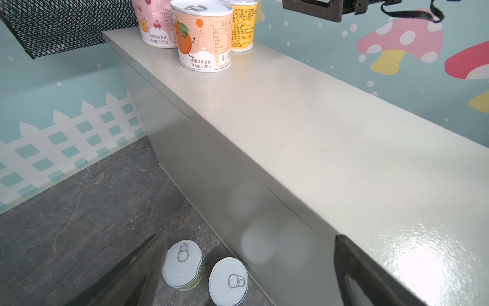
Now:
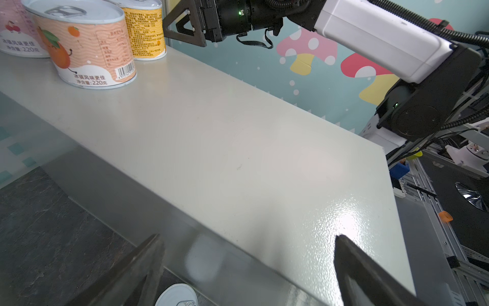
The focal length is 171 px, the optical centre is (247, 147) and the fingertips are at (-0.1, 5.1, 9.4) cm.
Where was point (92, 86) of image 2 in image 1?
[200, 69]
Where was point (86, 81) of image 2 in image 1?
[197, 64]
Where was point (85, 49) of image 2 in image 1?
[203, 37]
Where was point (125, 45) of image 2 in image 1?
[229, 35]
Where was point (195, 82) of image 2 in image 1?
[280, 71]
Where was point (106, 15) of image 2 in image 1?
[220, 10]
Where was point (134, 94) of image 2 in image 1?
[230, 78]
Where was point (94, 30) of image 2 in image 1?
[212, 22]
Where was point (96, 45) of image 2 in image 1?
[211, 34]
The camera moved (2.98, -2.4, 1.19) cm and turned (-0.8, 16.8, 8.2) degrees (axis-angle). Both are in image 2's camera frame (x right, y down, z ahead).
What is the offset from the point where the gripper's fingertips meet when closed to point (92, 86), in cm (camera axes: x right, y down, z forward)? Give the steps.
Match in image 1: (200, 69)
Lens distortion: small
Corrected for the turn = (200, 69) rotated by (0.8, -16.8, -8.2) degrees = (126, 67)
Disparity in x = 126 - 92 = 34 px
Pixels from centre = 126 - 247 = -121 px
Depth = (focal length * move right - pixels from centre * move ahead) / disparity = (171 * 2.98 - (-121) * 1.19) / 34 = (509.58 - (-143.99)) / 34 = 653.57 / 34 = 19.2 cm
Right of the camera ~ -17.5 cm
Down from the camera ~ -6.4 cm
Offset = (right, down, depth) - fingertips = (-17.5, -6.4, 19.2) - (-0.1, 5.1, 9.4) = (-17.4, -11.5, 9.8) cm
Between the fingers? no
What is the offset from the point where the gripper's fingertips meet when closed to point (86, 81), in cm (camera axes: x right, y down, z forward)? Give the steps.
Match in image 1: (197, 64)
Lens distortion: small
Corrected for the turn = (197, 64) rotated by (0.8, -16.8, -8.2) degrees = (121, 61)
Disparity in x = 121 - 86 = 35 px
Pixels from centre = 121 - 247 = -126 px
Depth = (focal length * move right - pixels from centre * move ahead) / disparity = (171 * 2.98 - (-126) * 1.19) / 35 = (509.58 - (-149.94)) / 35 = 659.52 / 35 = 18.8 cm
Right of the camera ~ -17.8 cm
Down from the camera ~ -6.8 cm
Offset = (right, down, depth) - fingertips = (-17.8, -6.8, 18.8) - (-0.1, 5.1, 9.4) = (-17.7, -11.9, 9.4) cm
Between the fingers? no
